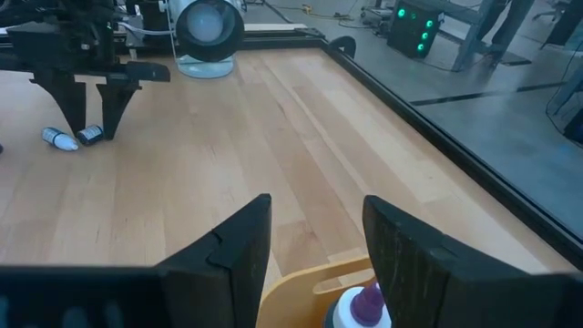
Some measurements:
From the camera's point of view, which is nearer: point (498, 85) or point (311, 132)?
point (311, 132)

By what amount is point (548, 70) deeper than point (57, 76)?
126.5in

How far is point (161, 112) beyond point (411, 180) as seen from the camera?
2.6in

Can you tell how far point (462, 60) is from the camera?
129.4in

